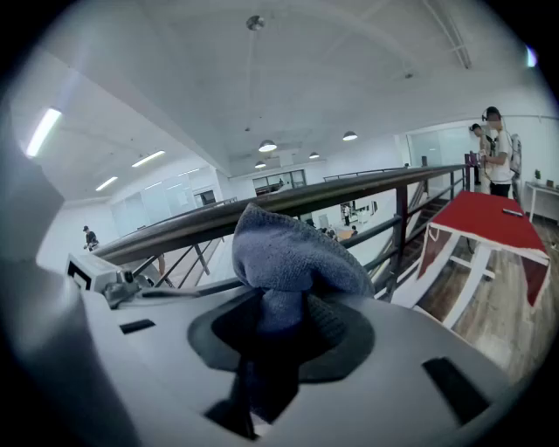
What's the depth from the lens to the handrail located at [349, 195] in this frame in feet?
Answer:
1.5
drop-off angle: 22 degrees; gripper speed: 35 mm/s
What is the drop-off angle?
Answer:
The drop-off angle is 22 degrees.
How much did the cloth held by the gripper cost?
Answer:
Can't tell from the photo
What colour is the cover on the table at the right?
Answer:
Red with a white edge
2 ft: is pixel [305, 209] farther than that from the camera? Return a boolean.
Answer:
false
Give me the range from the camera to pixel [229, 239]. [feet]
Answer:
10.6
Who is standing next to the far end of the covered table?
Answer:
A person in a white shirt
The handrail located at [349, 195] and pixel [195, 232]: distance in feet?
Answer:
1.7
